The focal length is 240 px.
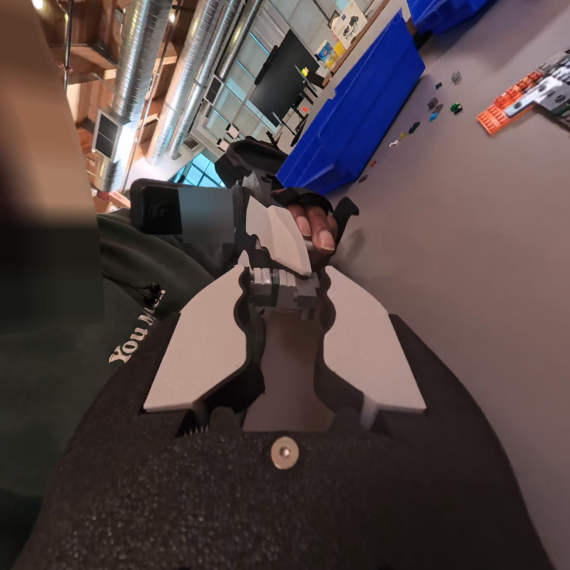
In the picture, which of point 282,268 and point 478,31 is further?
point 478,31

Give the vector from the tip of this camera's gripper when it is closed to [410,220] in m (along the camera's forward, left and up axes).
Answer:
(0.109, -0.132, 0.060)

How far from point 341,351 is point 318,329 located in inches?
7.86

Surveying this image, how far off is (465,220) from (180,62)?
250.75 inches

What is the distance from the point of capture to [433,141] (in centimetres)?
30.3

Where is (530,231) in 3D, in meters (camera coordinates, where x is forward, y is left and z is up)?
(0.153, -0.158, 0.034)

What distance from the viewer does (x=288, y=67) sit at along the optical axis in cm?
471.5

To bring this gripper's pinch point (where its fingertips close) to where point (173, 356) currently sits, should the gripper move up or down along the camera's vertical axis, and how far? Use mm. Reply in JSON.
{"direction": "down", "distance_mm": 31}

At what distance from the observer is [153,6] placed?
8.782 ft

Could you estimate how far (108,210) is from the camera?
173.17 inches

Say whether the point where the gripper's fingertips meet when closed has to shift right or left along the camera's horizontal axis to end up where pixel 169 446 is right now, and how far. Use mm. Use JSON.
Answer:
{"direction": "left", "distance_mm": 25}

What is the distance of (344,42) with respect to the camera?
228.2 cm

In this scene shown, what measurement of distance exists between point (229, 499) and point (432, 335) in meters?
0.17

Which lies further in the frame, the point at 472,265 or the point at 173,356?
the point at 472,265

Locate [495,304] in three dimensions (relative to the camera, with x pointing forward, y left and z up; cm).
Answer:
(14.6, -12.9, -1.2)

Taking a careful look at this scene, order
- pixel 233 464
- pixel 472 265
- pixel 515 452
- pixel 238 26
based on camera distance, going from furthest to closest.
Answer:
pixel 238 26
pixel 472 265
pixel 515 452
pixel 233 464

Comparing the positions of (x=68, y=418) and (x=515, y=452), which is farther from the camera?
(x=68, y=418)

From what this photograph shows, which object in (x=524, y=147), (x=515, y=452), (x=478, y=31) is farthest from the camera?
(x=478, y=31)

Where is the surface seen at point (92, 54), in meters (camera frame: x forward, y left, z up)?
(3.105, 2.503, 2.989)

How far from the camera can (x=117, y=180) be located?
4097mm

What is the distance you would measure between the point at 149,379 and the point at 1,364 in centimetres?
23.2

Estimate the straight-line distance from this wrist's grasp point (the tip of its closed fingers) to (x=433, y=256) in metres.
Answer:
0.14

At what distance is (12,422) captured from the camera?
17.9 cm

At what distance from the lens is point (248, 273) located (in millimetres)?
124

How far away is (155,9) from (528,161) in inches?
168.51

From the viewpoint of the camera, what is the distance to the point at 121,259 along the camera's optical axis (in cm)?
34.1

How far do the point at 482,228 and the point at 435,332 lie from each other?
90mm
